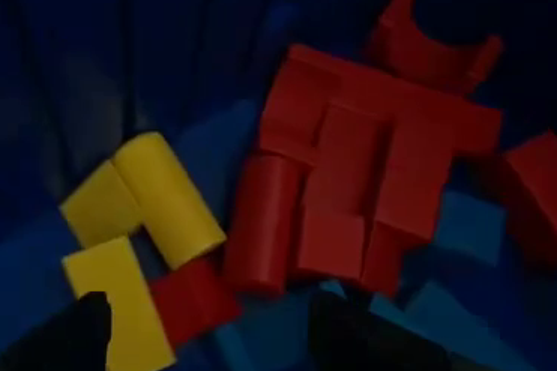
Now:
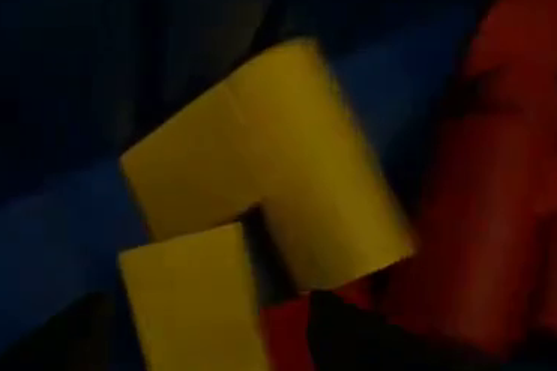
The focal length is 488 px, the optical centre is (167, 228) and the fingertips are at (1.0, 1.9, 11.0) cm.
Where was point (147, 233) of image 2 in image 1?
[80, 247]
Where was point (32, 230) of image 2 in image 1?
[11, 255]
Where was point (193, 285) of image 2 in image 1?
[106, 272]
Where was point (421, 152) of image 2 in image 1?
[237, 181]
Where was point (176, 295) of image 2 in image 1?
[97, 278]
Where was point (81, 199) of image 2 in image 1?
[38, 233]
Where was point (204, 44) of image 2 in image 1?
[92, 139]
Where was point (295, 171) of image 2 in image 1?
[155, 203]
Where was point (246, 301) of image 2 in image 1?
[139, 279]
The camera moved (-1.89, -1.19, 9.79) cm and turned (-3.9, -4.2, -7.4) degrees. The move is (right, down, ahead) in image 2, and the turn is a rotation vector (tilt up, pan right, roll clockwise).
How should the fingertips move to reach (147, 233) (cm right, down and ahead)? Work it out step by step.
Match in image 1: (80, 247)
Lens distortion: small
With the camera's turn undone = (80, 247) rotated by (3.9, 4.2, 7.4) degrees = (117, 205)
Parallax in x = 117 − 147 = -30 px
Pixels from centre = 117 − 167 = -50 px
Depth = (focal length × move right − pixels from centre × move ahead) ÷ parallax = (488 × (-1.89) − (-50) × 9.79) ÷ (-30) = (-922.32 − (-489.5)) ÷ (-30) = -432.82 ÷ (-30) = 14.4 cm
Right of the camera = (x − centre x) × depth ÷ focal length = (147 − 167) × 14.4 ÷ 488 = -0.6 cm
Down from the camera = (y − centre y) × depth ÷ focal length = (233 − 228) × 14.4 ÷ 488 = 0.1 cm
From the fingertips = (right, down, depth) − fingertips = (-0.6, 0.1, 14.4) − (1.0, 1.9, 11.0) = (-1.6, -1.8, 3.4) cm
Between the fingers? no
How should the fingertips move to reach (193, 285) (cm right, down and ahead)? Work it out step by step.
Match in image 1: (106, 272)
Lens distortion: small
With the camera's turn undone = (106, 272) rotated by (3.9, 4.2, 7.4) degrees = (139, 233)
Parallax in x = 139 − 193 = -54 px
Pixels from centre = 139 − 167 = -28 px
Depth = (focal length × move right − pixels from centre × move ahead) ÷ parallax = (488 × (-1.89) − (-28) × 9.79) ÷ (-54) = (-922.32 − (-274.12)) ÷ (-54) = -648.2 ÷ (-54) = 12.0 cm
Right of the camera = (x − centre x) × depth ÷ focal length = (193 − 167) × 12.0 ÷ 488 = 0.6 cm
Down from the camera = (y − centre y) × depth ÷ focal length = (285 − 228) × 12.0 ÷ 488 = 1.4 cm
From the fingertips = (right, down, depth) − fingertips = (0.6, 1.4, 12.0) − (1.0, 1.9, 11.0) = (-0.4, -0.5, 1.0) cm
Between the fingers? maybe
